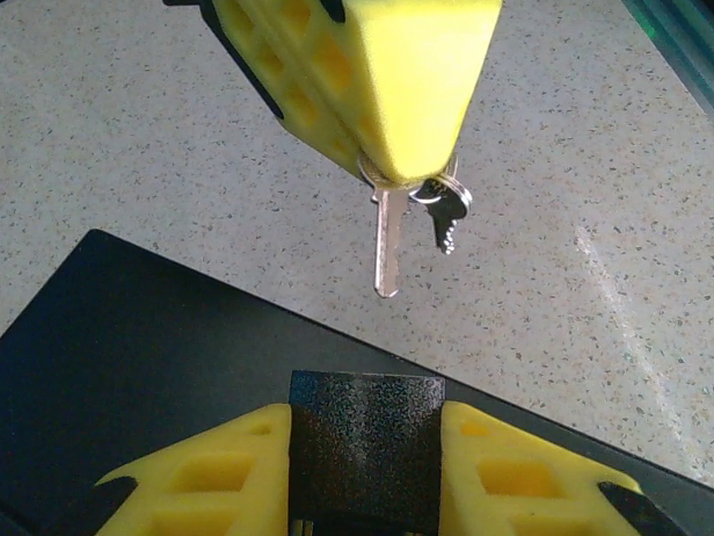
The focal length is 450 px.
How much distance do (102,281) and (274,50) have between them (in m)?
0.08

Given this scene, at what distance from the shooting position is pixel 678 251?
0.937 ft

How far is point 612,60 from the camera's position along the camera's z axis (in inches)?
13.93

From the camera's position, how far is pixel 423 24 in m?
0.08

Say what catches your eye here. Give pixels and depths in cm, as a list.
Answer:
- key (388, 241): 9.2 cm

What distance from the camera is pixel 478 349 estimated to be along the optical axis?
0.28m

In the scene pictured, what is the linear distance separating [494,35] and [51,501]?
1.382 ft

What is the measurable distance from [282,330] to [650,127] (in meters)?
0.33

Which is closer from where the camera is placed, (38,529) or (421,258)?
(38,529)

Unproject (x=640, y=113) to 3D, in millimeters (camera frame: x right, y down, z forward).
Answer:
(210, -115, 331)

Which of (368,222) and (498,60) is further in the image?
(498,60)

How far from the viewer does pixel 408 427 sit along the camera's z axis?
8.4cm

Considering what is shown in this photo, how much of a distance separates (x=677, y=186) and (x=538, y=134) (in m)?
0.10

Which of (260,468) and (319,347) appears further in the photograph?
(319,347)

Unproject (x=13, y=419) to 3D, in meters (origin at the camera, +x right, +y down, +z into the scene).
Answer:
(-0.090, 0.040, 0.117)

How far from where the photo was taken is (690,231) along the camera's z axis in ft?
0.95

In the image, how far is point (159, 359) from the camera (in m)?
0.12

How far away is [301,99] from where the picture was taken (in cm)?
10.8
